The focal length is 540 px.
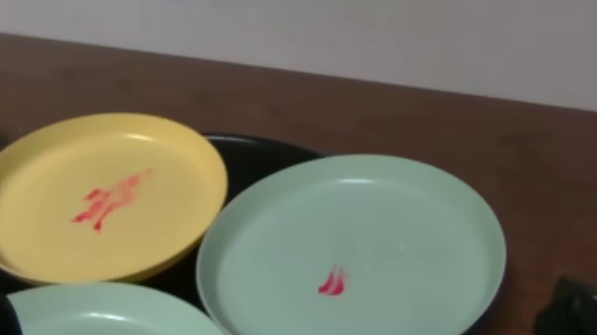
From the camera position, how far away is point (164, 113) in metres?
0.552

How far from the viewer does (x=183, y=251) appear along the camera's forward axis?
342 mm

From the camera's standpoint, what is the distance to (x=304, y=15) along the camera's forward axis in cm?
60.0

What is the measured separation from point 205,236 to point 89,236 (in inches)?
3.34

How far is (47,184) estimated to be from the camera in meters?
0.402

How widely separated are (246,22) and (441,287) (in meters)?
0.418

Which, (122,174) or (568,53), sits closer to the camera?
(122,174)

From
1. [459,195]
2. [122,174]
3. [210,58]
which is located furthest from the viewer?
[210,58]

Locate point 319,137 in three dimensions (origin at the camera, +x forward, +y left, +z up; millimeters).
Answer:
(511, -19, 29)

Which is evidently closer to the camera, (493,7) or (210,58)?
(493,7)

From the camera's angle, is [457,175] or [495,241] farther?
[457,175]

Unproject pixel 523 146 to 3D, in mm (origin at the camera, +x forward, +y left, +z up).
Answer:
(499, -204, 20)

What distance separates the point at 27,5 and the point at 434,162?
0.603 meters

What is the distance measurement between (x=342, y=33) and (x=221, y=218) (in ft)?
1.027

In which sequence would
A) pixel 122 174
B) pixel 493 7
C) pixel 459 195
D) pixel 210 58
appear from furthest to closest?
pixel 210 58, pixel 493 7, pixel 122 174, pixel 459 195

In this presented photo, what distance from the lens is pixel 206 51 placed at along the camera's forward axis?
666 millimetres

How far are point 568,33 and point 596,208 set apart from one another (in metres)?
0.193

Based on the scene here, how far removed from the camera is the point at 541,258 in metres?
0.375

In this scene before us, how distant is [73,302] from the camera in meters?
0.307

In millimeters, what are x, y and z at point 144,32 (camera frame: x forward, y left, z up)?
(681, 203, 177)

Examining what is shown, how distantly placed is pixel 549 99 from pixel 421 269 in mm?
323

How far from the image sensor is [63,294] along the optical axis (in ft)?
1.006

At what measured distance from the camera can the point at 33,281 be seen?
1.044 feet
